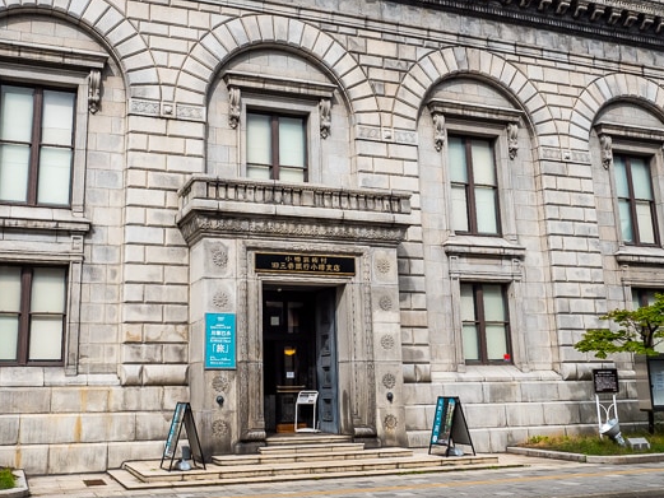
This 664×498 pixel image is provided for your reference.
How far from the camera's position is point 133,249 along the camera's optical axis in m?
18.0

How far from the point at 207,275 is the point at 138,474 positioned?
4.65 metres

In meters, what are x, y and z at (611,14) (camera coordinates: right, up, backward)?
(9.76, 8.25, -25.90)

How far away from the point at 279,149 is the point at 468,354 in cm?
838

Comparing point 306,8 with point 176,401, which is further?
point 306,8

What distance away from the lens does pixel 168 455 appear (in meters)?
15.7

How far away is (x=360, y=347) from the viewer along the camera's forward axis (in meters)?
18.2

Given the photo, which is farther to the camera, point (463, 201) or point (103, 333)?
point (463, 201)

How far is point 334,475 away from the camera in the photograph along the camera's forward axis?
16.0 metres

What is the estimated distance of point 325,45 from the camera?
21.5 meters

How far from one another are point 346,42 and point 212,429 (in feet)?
40.2

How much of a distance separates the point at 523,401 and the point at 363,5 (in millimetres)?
12958

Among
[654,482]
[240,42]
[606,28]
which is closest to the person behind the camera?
[654,482]

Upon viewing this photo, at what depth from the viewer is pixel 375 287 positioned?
18672mm

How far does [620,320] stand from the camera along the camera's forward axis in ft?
74.2

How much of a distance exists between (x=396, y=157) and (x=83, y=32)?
31.7 feet

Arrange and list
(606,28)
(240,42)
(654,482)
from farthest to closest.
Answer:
(606,28) → (240,42) → (654,482)

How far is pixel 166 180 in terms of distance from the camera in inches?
738

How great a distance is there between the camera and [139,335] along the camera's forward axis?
17710 mm

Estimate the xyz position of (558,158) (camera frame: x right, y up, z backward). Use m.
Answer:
(7.42, 2.99, -24.31)

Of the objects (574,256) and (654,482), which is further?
(574,256)

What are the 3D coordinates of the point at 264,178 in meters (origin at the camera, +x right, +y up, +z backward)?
(-1.94, 2.00, -20.44)

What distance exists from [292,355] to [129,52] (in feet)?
30.7
